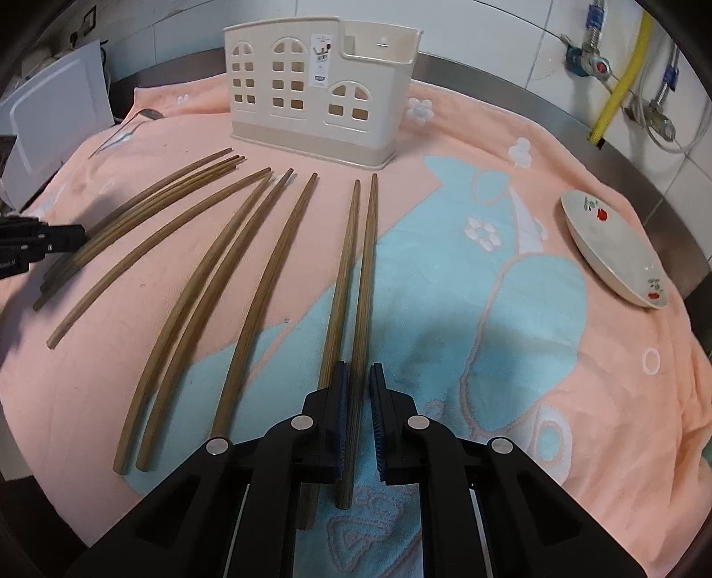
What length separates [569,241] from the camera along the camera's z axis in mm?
223

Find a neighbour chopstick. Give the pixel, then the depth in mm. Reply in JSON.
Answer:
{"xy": [345, 258], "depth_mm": 166}

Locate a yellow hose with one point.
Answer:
(626,78)

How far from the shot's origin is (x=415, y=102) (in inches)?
11.01

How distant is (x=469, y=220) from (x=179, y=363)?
23.2cm

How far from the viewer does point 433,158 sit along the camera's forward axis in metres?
0.270

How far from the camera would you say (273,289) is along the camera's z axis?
5.92 inches

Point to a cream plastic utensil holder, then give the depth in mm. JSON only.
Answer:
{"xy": [312, 89], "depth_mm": 182}

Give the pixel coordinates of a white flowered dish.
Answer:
(614, 249)

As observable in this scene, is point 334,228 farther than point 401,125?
No

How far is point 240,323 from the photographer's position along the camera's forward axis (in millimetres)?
137

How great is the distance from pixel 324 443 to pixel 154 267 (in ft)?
0.535

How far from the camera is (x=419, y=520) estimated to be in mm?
91

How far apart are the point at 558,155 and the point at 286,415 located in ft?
1.350

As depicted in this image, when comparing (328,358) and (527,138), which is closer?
(328,358)

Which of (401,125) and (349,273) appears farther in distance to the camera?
(401,125)

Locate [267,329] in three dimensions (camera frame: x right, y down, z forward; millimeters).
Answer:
(-46, 14, 137)

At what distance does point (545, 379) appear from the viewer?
0.435 ft

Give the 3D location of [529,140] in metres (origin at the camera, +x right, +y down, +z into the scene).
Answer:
(0.230, -0.214, 0.260)

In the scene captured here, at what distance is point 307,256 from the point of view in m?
0.167

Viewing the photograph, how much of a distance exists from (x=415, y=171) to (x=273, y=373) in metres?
0.227

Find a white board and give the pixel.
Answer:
[54,125]
